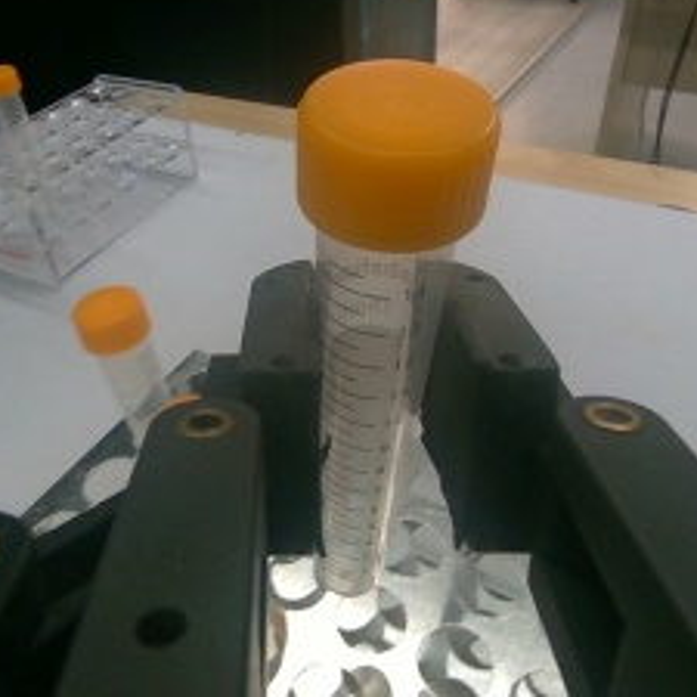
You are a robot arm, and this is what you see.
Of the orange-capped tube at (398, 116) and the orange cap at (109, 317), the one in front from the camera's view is the orange-capped tube.
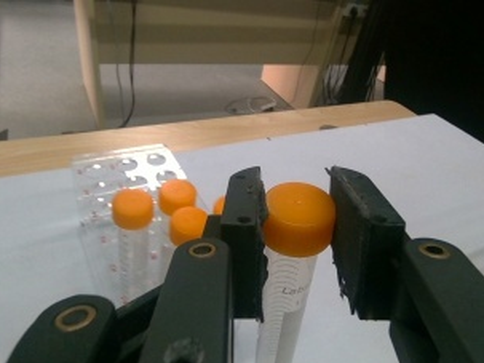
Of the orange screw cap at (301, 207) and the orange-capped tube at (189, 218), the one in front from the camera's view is the orange screw cap.
